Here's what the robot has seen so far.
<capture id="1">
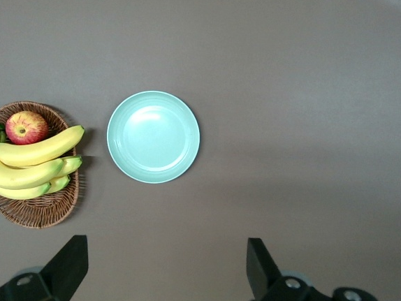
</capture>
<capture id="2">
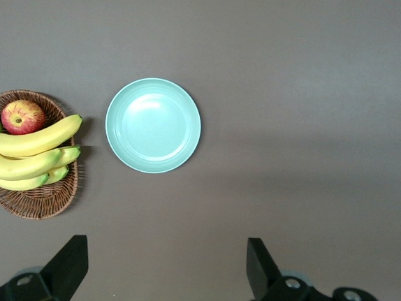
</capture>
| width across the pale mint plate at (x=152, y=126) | 20 cm |
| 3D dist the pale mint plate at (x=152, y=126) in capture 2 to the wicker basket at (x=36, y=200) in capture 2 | 31 cm |
